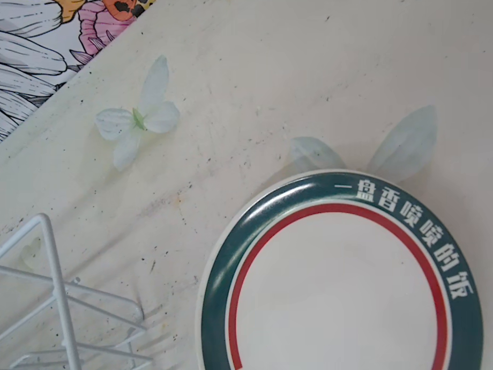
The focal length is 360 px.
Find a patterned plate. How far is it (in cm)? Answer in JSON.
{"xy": [341, 315], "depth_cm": 22.2}
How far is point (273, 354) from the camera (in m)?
0.239
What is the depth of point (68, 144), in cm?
40.4
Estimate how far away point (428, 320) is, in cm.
20.0
